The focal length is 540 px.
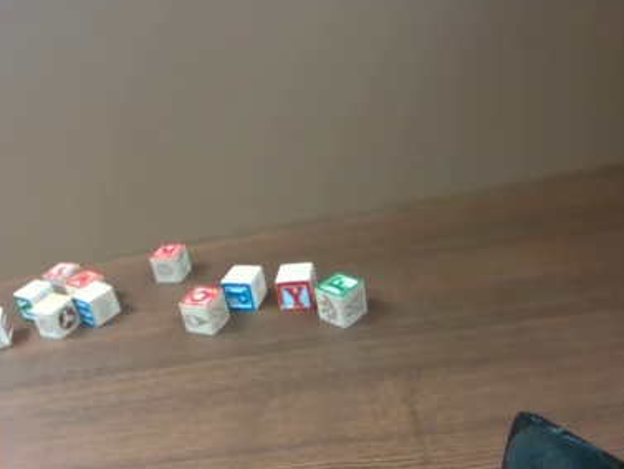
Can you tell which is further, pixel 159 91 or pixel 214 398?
pixel 159 91

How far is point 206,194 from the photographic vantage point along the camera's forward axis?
23.88 inches

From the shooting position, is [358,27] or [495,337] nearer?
[495,337]

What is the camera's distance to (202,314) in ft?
1.468

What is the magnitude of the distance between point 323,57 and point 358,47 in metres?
0.036

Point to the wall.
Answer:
(217, 78)

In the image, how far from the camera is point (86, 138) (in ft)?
1.856

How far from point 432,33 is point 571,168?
222 millimetres

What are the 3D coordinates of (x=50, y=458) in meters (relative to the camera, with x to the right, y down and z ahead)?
(-0.180, 0.155, 0.349)

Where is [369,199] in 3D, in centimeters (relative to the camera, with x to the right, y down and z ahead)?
(6.4, -4.0, 62.7)

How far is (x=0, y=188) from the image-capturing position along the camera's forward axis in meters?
0.579

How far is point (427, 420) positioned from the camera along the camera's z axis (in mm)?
340

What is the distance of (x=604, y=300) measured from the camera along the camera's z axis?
42.2 cm

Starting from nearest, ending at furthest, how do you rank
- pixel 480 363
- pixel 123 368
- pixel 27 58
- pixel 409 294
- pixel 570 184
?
pixel 480 363 < pixel 123 368 < pixel 409 294 < pixel 27 58 < pixel 570 184

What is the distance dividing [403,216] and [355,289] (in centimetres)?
19.2

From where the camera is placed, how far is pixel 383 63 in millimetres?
566

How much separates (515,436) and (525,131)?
568mm

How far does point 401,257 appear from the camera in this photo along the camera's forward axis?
1.712ft
